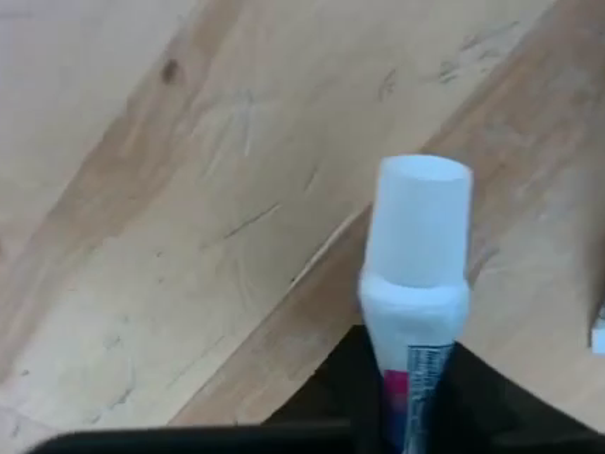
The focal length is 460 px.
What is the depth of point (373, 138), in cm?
8.5
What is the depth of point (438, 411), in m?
0.080
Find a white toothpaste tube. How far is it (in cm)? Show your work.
Location: (414, 287)
Endpoints: (368, 328), (461, 330)
Apparent size = √((461 - 368)² + (330 - 328)²) = 93 px
Real size ≈ 1.7 cm
Distance = focal length · real size / apparent size = 460 · 1.7 / 93 = 8.4 cm
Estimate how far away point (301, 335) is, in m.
0.102
